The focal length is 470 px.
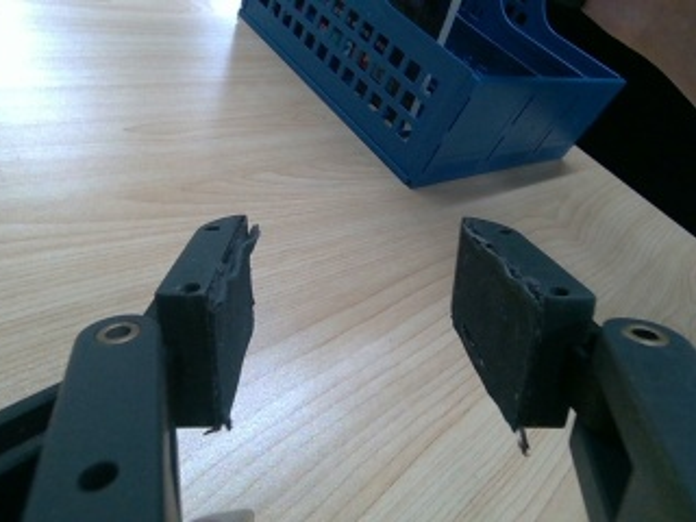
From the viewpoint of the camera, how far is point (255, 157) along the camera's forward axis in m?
0.297

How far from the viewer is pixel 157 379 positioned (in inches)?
2.46

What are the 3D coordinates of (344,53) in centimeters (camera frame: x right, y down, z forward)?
(-0.3, -15.8, 36.0)

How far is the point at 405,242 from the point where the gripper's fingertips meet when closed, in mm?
188

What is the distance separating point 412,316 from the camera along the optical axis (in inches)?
10.04

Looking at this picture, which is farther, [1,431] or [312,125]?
[312,125]

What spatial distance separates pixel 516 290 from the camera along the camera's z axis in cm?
8.4

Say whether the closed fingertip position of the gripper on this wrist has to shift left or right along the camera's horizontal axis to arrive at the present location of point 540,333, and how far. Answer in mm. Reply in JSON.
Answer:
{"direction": "right", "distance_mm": 28}

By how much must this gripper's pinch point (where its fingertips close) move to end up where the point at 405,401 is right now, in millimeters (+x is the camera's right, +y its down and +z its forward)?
(22, 56, 102)

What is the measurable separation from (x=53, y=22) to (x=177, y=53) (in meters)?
0.083

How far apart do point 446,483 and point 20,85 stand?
0.994ft

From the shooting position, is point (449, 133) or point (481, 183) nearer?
point (449, 133)

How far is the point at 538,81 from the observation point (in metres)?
0.335

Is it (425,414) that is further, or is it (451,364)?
(451,364)

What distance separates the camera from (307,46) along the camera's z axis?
1.277 feet

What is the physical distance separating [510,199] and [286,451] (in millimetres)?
293

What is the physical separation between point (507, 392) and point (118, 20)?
0.389 meters

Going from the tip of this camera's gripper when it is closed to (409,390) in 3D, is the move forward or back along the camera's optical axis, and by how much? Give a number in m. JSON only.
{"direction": "forward", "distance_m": 0.107}

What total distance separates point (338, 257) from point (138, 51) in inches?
8.53

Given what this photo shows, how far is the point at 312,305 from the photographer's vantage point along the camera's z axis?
23.3 centimetres

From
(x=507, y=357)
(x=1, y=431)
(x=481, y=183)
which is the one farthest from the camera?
(x=481, y=183)

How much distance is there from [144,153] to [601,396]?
25.4 centimetres

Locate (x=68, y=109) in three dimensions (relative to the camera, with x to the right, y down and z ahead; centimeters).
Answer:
(-15.9, -8.6, 26.0)

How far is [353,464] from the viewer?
0.185 metres

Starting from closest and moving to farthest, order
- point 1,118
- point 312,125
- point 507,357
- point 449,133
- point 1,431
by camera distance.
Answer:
point 1,431
point 507,357
point 1,118
point 449,133
point 312,125

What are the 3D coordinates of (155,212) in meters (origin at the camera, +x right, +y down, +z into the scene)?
(-0.097, -0.025, 0.233)

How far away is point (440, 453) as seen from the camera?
20.4 cm
